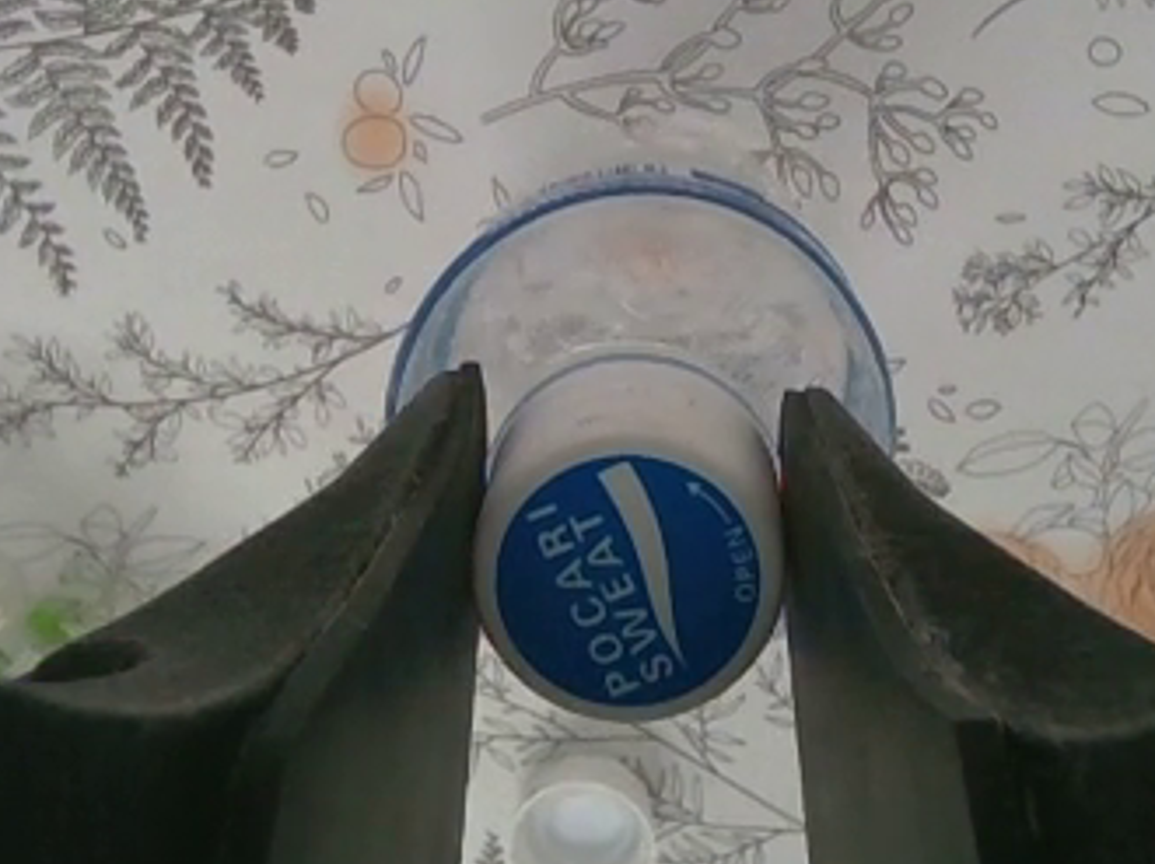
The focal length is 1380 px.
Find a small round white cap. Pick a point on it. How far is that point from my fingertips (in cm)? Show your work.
Where the fingertips would meet: at (638, 409), depth ~ 14.9 cm
Small round white cap: at (582, 827), depth ~ 30.1 cm
Forward = object depth - fingertip depth = 30.1 - 14.9 = 15.2 cm
Right of the fingertips ~ -1.4 cm
Down from the fingertips ~ 11.1 cm
Straight-line distance = sqrt(forward**2 + right**2 + down**2) = sqrt(15.2**2 + (-1.4)**2 + 11.1**2) = 18.9 cm
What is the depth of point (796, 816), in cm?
30.0
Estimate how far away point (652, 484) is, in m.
0.121
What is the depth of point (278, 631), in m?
0.080
